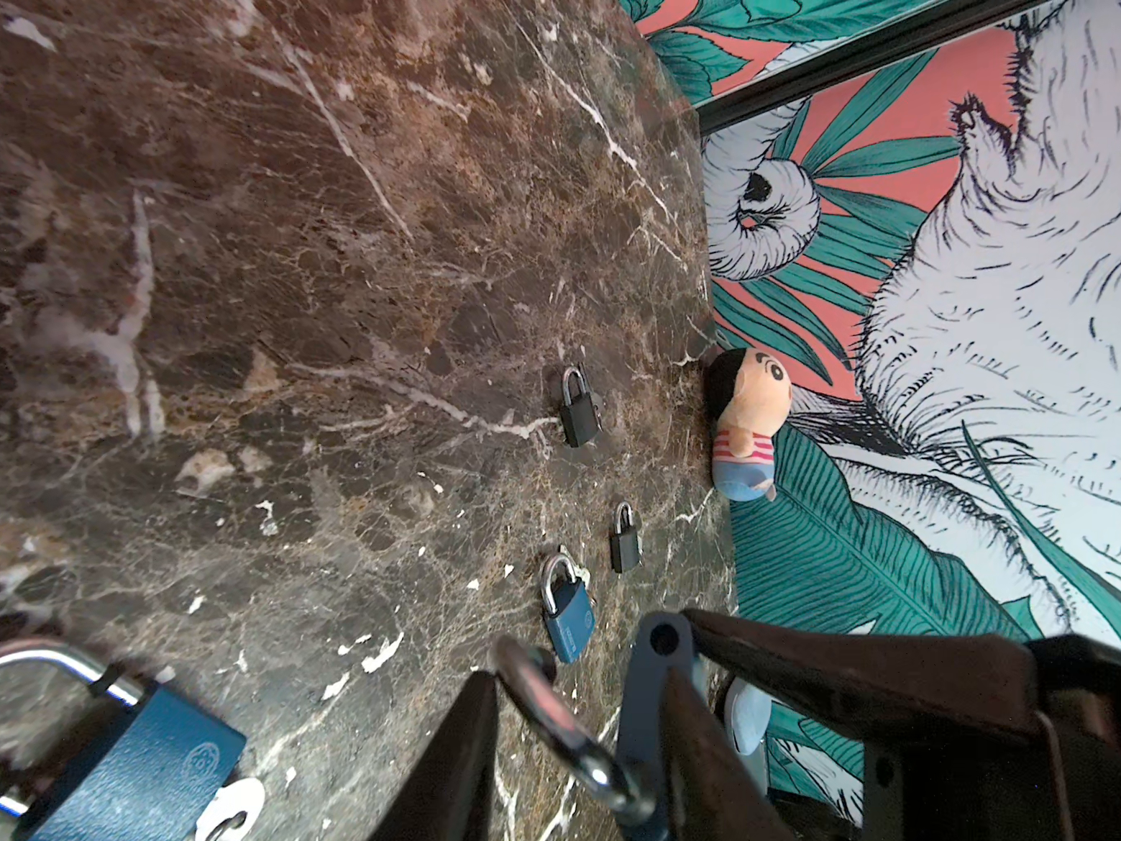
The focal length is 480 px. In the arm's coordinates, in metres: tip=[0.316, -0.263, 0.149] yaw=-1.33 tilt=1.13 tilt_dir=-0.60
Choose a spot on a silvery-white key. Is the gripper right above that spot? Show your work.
Silvery-white key: pixel (232, 811)
Spot straight below the gripper: (231, 619)
Offset right in the picture ≈ 0.005 m
Offset up in the picture ≈ -0.056 m
Picture right, in the arm's axes = (cos(yaw), sin(yaw)) = (cos(-1.33), sin(-1.33)) = (0.238, -0.971)
Picture up, in the arm's axes = (-sin(yaw), cos(yaw)) = (0.971, 0.238)
Move = offset right * picture right + offset up * picture up = 0.005 * (0.238, -0.971) + (-0.056) * (0.971, 0.238) = (-0.053, -0.018) m
Goal = tip + move = (0.316, -0.263) + (-0.053, -0.018) = (0.263, -0.281) m
Length of the move = sqrt((-0.053)^2 + (-0.018)^2) = 0.056 m
Lined up (within 0.02 m)? 0.056 >= 0.02, so no
